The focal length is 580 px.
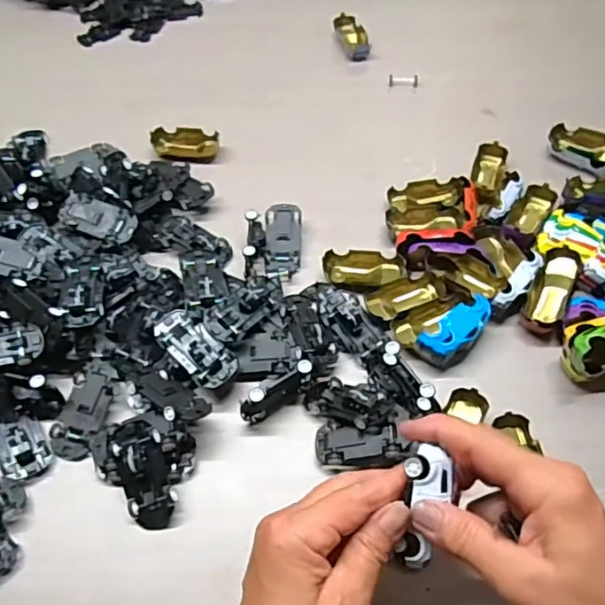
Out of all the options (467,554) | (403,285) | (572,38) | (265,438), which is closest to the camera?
(467,554)

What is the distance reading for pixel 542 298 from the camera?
46.4 centimetres

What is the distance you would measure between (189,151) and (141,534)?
0.351 m

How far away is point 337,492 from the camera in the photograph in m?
0.283

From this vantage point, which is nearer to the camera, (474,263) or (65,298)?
(65,298)

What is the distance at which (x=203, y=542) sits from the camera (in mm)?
358

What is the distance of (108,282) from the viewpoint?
1.451 feet

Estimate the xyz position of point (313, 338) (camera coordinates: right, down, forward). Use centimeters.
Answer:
(0.8, 2.7, 42.2)

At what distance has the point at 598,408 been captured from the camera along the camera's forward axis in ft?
1.343

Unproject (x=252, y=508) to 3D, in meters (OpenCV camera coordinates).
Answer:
(-0.032, 0.132, 0.369)

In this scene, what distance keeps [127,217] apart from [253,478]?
0.236 meters

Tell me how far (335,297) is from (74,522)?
0.774 ft

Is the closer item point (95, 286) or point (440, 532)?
point (440, 532)

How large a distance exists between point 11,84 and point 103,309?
0.368 meters

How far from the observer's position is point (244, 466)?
1.273ft

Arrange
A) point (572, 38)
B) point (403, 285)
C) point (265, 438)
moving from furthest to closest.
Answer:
1. point (572, 38)
2. point (403, 285)
3. point (265, 438)

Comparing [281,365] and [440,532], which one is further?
[281,365]

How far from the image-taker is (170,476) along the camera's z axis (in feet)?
1.244

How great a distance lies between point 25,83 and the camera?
2.155 ft

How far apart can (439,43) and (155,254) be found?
410 millimetres

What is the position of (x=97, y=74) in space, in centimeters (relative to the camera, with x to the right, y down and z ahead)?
(-22.3, -24.7, 65.8)

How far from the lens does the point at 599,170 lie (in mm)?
541

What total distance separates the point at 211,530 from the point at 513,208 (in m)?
0.364
